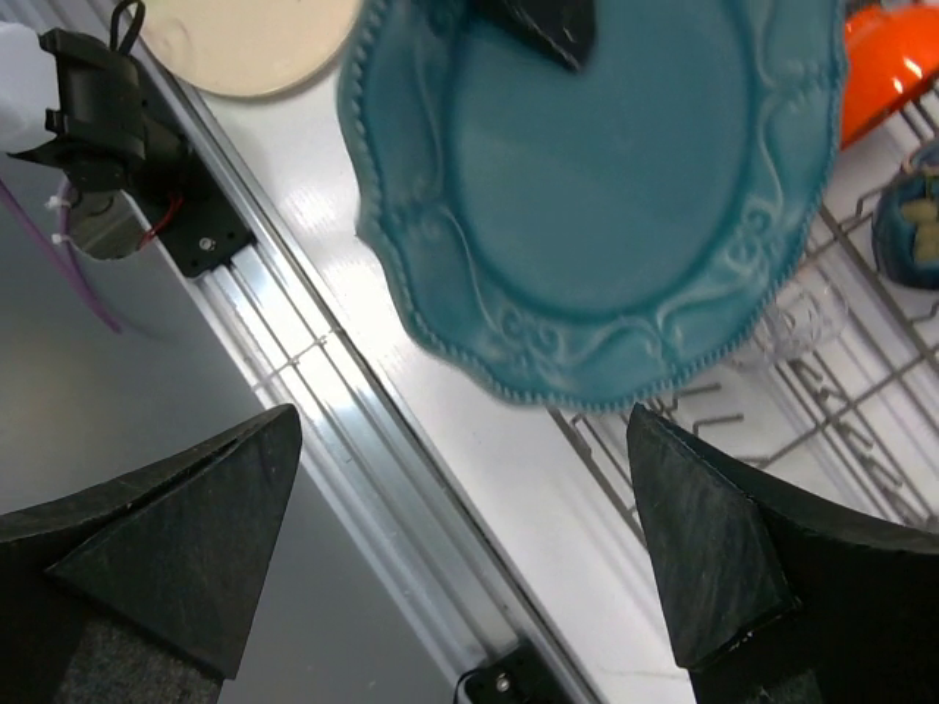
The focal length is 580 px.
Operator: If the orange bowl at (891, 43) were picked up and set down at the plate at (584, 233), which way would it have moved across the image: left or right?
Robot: Left
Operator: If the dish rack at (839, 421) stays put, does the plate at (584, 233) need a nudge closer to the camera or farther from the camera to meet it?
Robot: Farther
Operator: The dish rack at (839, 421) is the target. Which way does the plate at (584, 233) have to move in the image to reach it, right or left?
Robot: Right
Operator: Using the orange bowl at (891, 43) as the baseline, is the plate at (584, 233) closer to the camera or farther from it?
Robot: Closer
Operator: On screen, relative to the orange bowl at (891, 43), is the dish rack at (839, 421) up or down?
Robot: Down
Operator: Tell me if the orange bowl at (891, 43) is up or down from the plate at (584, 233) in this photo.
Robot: Up
